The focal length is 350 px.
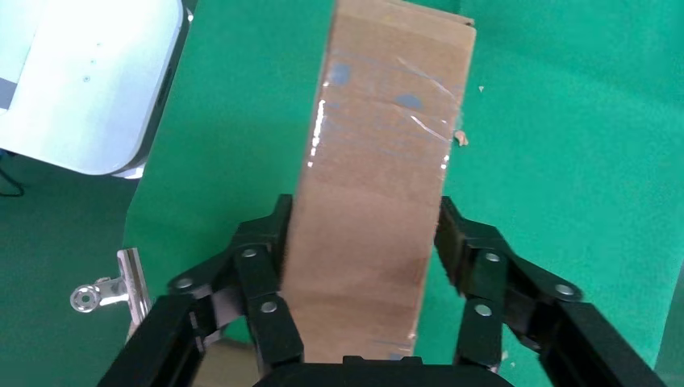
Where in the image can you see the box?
(379,161)

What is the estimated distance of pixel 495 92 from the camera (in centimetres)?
37.1

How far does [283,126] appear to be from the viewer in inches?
14.16

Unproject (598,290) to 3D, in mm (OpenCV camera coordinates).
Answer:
(267, 98, 366)

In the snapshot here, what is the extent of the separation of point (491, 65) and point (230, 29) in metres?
0.277

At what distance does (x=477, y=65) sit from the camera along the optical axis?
1.219 ft

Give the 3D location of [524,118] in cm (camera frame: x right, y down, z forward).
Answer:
(19.1, -8.3, 37.1)

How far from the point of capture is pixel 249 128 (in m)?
0.359

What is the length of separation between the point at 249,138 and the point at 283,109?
0.150 ft

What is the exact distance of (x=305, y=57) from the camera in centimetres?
36.2

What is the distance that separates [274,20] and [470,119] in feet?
0.753

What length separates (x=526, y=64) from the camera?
373 mm

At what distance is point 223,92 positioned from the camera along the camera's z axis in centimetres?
36.1

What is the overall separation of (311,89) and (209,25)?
12.7 centimetres

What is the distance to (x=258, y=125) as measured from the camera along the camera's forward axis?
36.0cm
